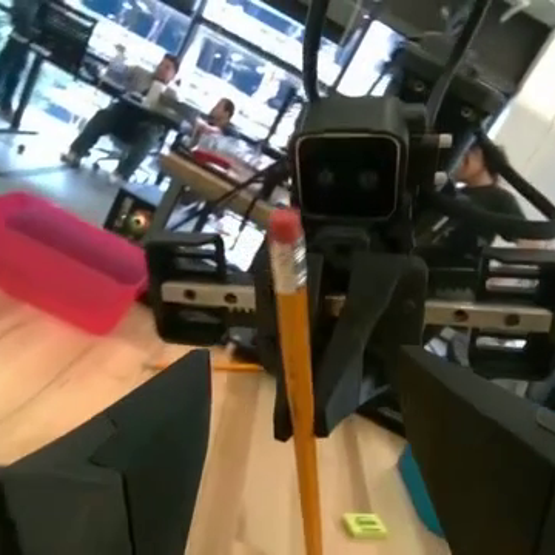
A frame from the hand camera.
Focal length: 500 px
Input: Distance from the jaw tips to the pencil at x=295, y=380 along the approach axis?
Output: 2.0 cm forward.
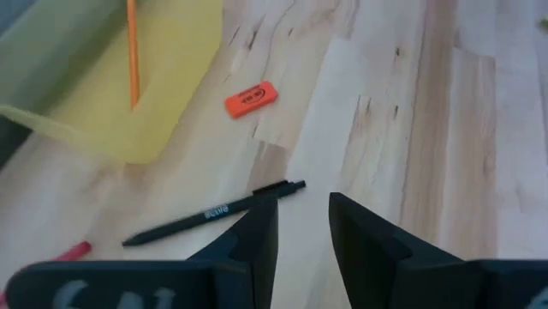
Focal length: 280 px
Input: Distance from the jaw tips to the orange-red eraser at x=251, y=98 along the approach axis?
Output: 16.6 cm forward.
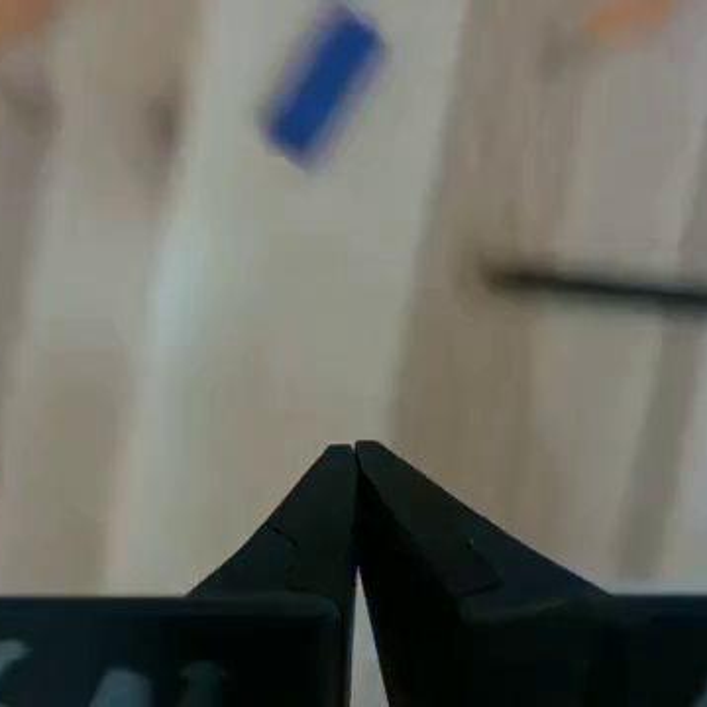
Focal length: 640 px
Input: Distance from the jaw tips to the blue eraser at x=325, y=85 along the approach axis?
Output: 12.8 cm forward.
